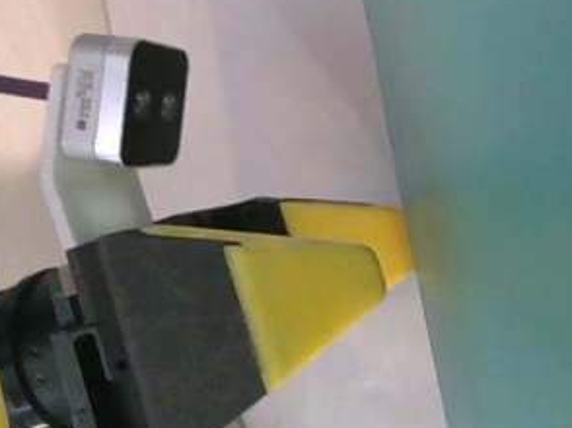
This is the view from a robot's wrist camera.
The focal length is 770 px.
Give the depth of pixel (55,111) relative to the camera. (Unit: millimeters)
249 millimeters.
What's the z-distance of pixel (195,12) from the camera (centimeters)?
47.9 centimeters.
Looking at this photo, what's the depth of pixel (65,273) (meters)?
0.230 meters.
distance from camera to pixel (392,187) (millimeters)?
334 millimeters.
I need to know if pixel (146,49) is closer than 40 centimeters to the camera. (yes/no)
Yes.
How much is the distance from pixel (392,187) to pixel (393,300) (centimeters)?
5.7 centimeters.
